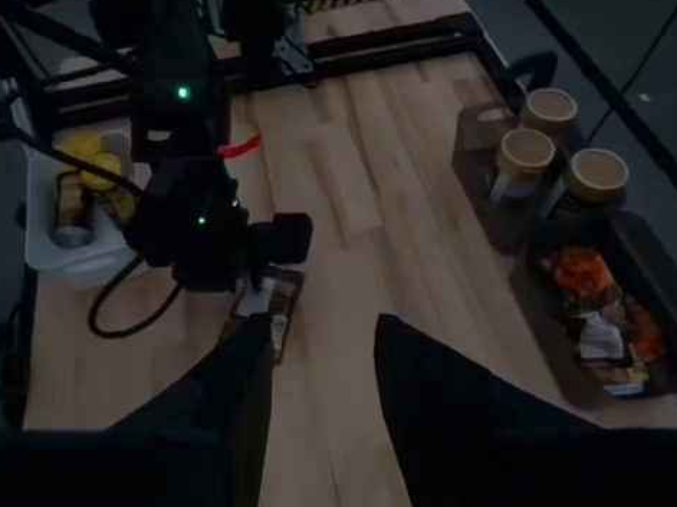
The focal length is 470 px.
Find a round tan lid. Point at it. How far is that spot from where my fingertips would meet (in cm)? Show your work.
Where the fingertips would meet: at (330, 332), depth ≈ 10.9 cm
Round tan lid: at (551, 104), depth ≈ 56.7 cm
Ahead = object depth - fingertip depth = 56.7 - 10.9 = 45.8 cm
Right of the fingertips ≈ 31.3 cm
Down from the fingertips ≈ -19.9 cm
Total distance = √(ahead² + right² + down²) = √(45.8² + 31.3² + (-19.9)²) = 58.9 cm
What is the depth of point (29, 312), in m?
0.605
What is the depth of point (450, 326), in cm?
55.0
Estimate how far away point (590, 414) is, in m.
0.489
